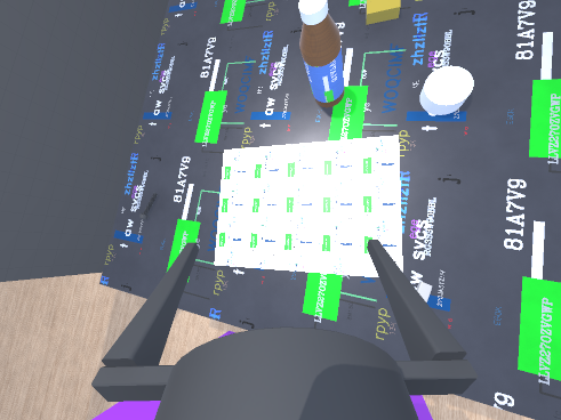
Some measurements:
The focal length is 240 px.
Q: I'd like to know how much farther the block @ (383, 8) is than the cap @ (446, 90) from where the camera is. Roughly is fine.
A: about 5 cm
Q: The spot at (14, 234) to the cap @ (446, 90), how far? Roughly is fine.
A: about 76 cm
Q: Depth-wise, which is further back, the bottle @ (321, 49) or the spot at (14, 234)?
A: the spot at (14, 234)
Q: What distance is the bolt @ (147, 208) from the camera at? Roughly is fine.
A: about 47 cm
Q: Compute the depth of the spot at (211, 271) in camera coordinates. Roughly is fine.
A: about 42 cm
